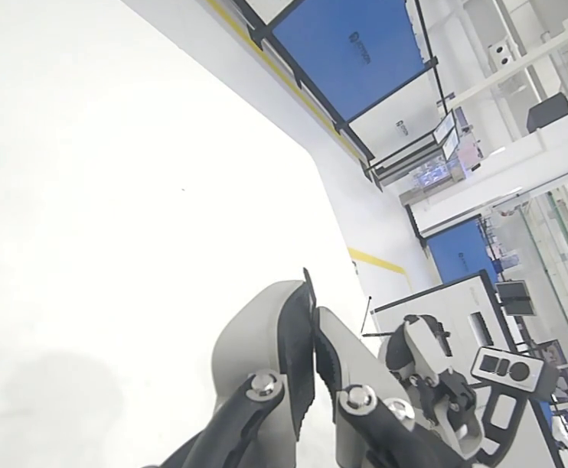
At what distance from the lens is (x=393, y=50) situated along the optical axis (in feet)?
9.082

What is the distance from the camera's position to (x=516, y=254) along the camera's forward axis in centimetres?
413.3

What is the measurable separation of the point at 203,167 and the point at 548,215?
16.527 feet

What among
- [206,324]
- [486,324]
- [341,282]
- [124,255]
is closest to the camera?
[124,255]

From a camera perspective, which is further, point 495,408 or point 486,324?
point 486,324

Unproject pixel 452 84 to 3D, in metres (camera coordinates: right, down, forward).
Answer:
(1.961, -1.693, 4.302)

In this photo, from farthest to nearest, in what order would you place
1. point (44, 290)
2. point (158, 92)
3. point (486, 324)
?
point (486, 324), point (158, 92), point (44, 290)

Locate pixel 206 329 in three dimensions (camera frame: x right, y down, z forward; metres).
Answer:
(-0.072, 0.089, 0.315)

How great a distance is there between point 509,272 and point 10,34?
16.104 ft

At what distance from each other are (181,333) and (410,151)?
157.44 inches

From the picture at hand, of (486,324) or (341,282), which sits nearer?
(341,282)

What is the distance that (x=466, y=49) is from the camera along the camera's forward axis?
4264 millimetres

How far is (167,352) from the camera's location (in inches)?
10.62

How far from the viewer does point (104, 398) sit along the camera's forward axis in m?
0.215

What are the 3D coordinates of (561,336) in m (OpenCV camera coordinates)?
(3.337, 1.190, 3.768)

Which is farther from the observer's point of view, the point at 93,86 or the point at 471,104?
the point at 471,104

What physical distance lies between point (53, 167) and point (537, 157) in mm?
3833

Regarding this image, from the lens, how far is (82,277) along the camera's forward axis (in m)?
0.247

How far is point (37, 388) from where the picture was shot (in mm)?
191

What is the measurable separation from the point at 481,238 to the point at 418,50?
2.024 m

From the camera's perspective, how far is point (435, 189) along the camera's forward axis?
13.175 ft

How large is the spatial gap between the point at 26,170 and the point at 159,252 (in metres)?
0.104

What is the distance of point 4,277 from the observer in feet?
0.686
